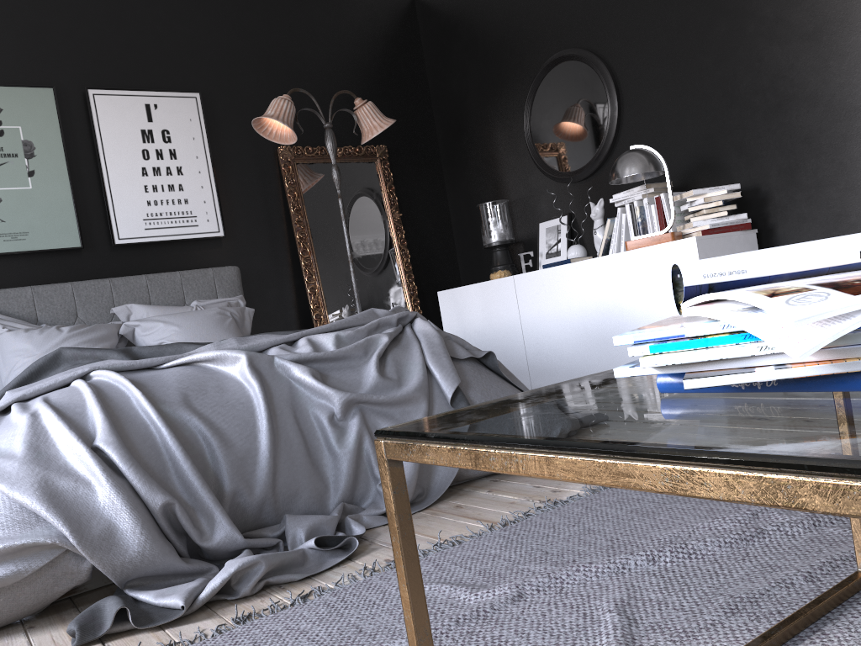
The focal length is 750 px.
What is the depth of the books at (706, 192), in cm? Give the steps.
Endpoints: (672, 198), (740, 186)
Actual span ~ 39.2 cm
Span in the image = sqrt((740 - 672)**2 + (198 - 186)**2) = 69 px
Depth = focal length * actual span / span in the image = 750 * 39.2 / 69 = 426.1 cm
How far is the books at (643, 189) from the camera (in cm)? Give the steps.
Endpoints: (612, 197), (669, 185)
Actual span ~ 36.6 cm
Span in the image = sqrt((669 - 612)**2 + (197 - 185)**2) = 58 px
Depth = focal length * actual span / span in the image = 750 * 36.6 / 58 = 473.3 cm
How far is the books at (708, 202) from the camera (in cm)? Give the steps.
Endpoints: (680, 208), (741, 194)
Actual span ~ 35.8 cm
Span in the image = sqrt((741 - 680)**2 + (208 - 194)**2) = 63 px
Depth = focal length * actual span / span in the image = 750 * 35.8 / 63 = 426.2 cm
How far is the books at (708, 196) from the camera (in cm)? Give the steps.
Endpoints: (684, 203), (739, 192)
Actual span ~ 32.5 cm
Span in the image = sqrt((739 - 684)**2 + (203 - 192)**2) = 56 px
Depth = focal length * actual span / span in the image = 750 * 32.5 / 56 = 435.3 cm
